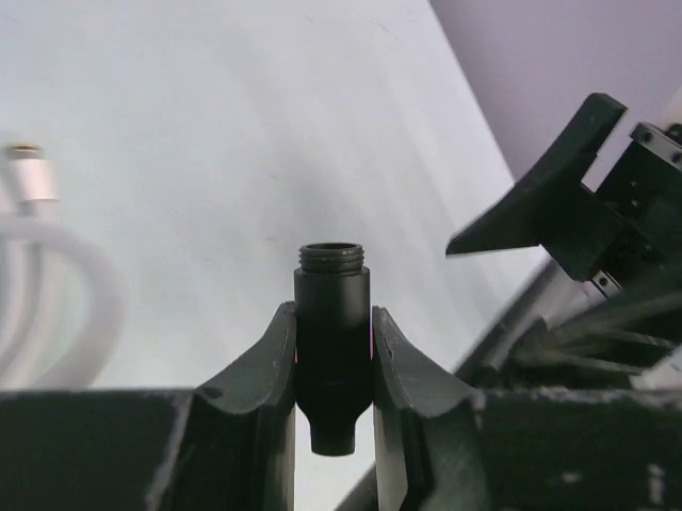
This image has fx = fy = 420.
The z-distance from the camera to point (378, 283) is 48.2 cm.
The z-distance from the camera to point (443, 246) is 57.8 cm.
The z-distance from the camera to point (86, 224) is 31.0 cm.
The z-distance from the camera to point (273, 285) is 39.6 cm.
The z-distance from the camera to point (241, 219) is 39.3 cm.
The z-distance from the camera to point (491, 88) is 80.6 cm.
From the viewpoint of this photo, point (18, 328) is 26.9 cm away.
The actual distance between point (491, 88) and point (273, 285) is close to 64.9 cm.
